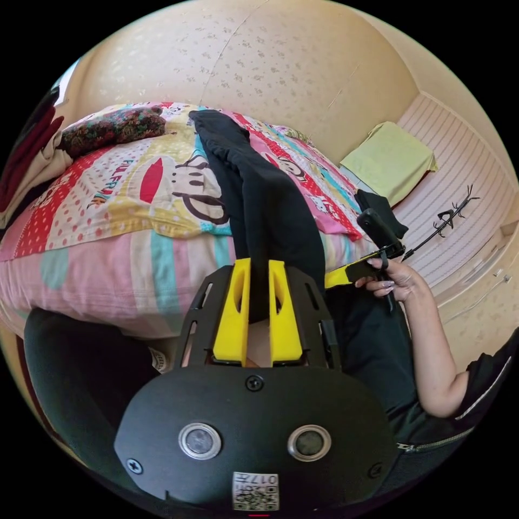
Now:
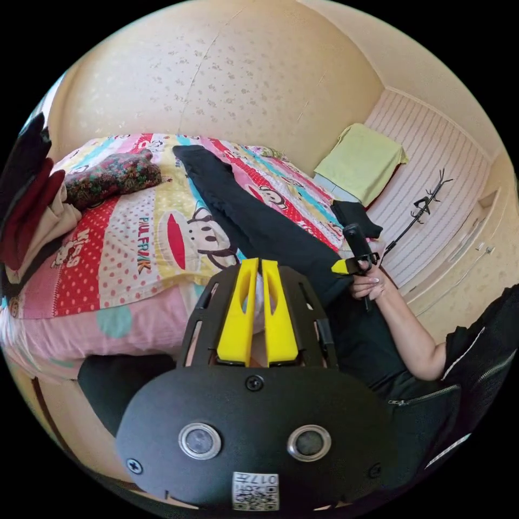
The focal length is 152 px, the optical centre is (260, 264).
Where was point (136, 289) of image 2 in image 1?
[81, 229]
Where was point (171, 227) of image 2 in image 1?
[153, 169]
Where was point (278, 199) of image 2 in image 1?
[297, 171]
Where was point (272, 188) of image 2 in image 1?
[292, 161]
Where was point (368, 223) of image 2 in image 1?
[393, 220]
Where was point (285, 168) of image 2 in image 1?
[310, 151]
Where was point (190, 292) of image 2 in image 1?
[142, 244]
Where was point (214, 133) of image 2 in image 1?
[238, 108]
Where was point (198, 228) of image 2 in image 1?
[185, 173]
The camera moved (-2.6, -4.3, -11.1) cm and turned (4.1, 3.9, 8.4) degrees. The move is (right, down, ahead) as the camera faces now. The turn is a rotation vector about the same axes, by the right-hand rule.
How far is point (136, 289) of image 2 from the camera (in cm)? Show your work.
Same point in image 1: (81, 229)
Lens distortion: too large to triangulate
Estimated depth ≈ 19.5 cm
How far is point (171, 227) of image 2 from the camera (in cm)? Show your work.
Same point in image 1: (153, 169)
Lens distortion: too large to triangulate
Estimated depth ≈ 31.1 cm
